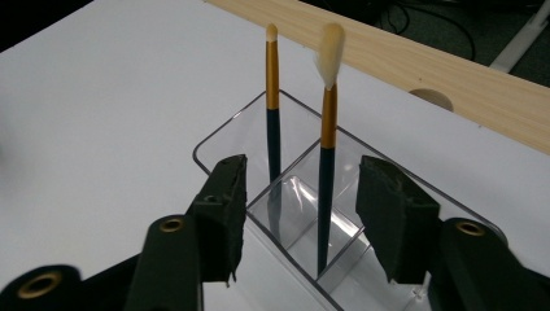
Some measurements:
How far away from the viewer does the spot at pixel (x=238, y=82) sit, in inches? ~13 in
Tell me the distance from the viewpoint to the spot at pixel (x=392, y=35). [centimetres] ~36 cm
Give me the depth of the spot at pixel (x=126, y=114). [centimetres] ~32 cm
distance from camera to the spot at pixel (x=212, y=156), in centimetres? ~15 cm
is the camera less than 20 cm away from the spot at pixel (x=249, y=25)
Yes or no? no
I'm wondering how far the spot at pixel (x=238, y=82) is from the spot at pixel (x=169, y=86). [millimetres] ~87 mm
